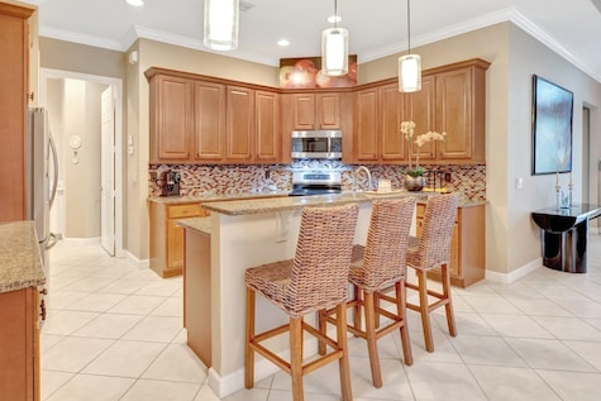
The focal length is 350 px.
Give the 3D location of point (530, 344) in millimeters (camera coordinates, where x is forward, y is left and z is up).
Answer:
(2661, -1636, -1015)

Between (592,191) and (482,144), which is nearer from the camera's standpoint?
(482,144)

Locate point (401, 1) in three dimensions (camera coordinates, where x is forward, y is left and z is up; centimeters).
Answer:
(338, -100, 197)

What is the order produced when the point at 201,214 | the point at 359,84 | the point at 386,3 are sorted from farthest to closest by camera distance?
the point at 359,84, the point at 201,214, the point at 386,3

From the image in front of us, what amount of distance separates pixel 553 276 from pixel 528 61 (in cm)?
246

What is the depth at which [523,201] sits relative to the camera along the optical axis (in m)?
4.08

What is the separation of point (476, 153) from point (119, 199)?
4358 millimetres

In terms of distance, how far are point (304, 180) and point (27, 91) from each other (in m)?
3.59

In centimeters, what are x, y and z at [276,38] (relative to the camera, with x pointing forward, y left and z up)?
(435, 31, 207)

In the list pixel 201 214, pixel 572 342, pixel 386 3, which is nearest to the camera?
pixel 572 342

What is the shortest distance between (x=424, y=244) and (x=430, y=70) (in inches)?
96.0

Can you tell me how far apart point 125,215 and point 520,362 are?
442 cm

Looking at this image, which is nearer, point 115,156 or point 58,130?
point 115,156

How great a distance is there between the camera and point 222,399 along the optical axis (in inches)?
80.0

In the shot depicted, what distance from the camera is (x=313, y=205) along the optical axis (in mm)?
1980

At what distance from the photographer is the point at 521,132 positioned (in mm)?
3911

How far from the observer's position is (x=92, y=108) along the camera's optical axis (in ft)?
18.4

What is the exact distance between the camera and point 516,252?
403 centimetres

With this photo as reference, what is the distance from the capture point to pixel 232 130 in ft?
15.2

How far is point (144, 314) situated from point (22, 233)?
1427mm

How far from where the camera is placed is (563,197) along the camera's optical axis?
4888mm

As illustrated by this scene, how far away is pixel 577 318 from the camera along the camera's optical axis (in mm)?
3105
